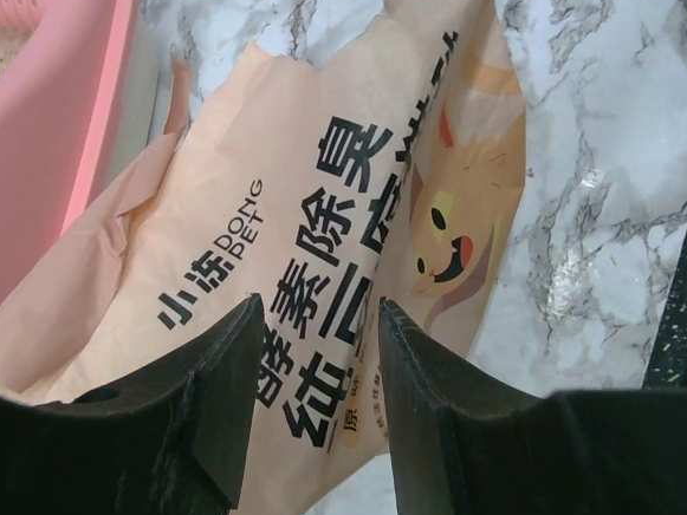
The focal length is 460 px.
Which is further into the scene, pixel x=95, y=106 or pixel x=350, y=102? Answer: Pixel x=95, y=106 is further.
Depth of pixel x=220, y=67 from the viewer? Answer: Around 38.1 centimeters.
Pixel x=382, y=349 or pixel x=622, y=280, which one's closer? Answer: Pixel x=382, y=349 is closest.
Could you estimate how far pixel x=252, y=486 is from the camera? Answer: I'd estimate 14.6 centimeters.
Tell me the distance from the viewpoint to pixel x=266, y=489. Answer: The camera is 14.6 centimeters from pixel x=266, y=489.
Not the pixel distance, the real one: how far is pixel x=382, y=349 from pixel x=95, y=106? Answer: That's roughly 26.5 centimeters.
